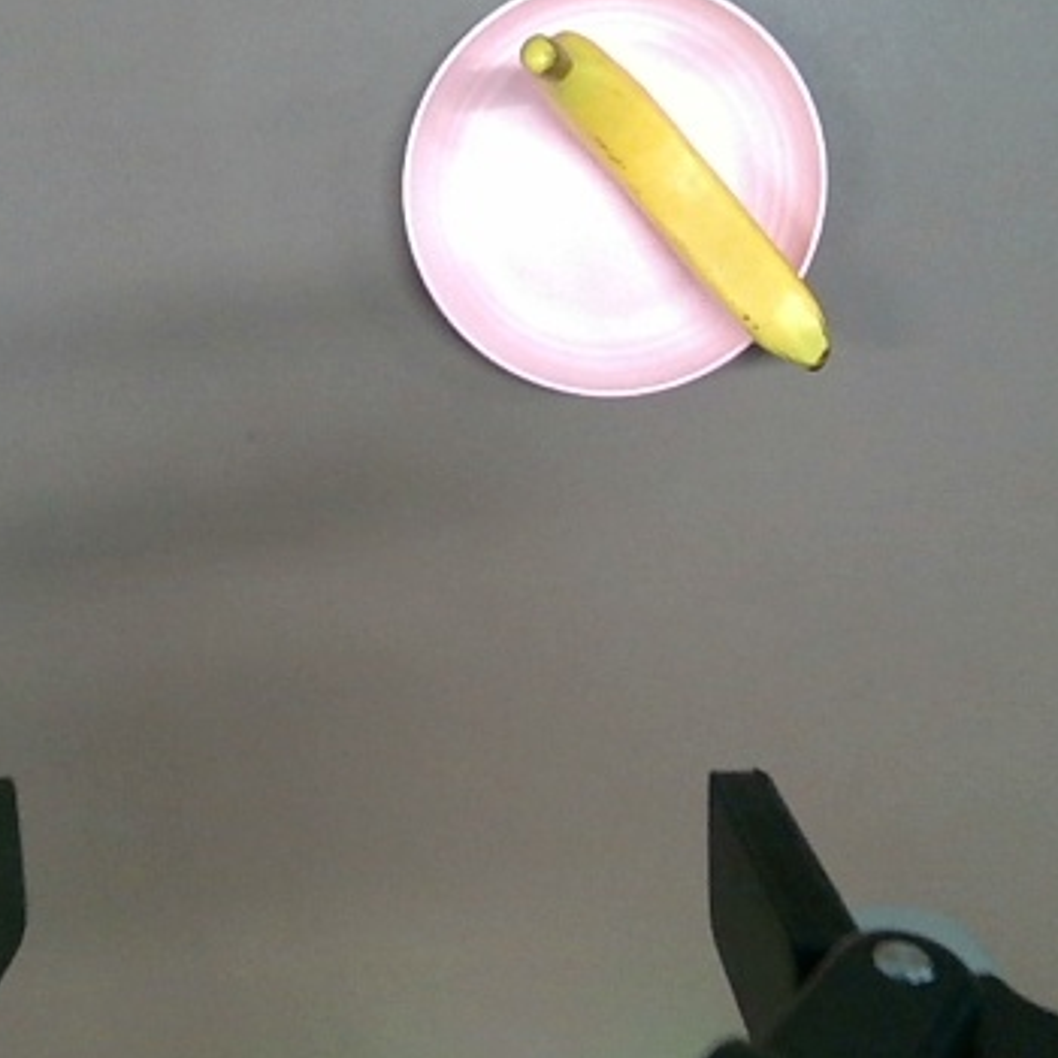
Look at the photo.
What does the banana at (600, 98) measure lengthwise? (Unit: millimeters)
roughly 192 mm
Tell me the width of the banana at (600, 98) in the real world. (Unit: millimeters)
roughly 34 mm
Estimate how far from the lens the pink plate at (539, 258) is. (Unit: millimeters)
roughly 568 mm
What is the direct line distance between the pink plate at (539, 258) and the banana at (600, 98)? (Unit: millimeters)
roughly 93 mm
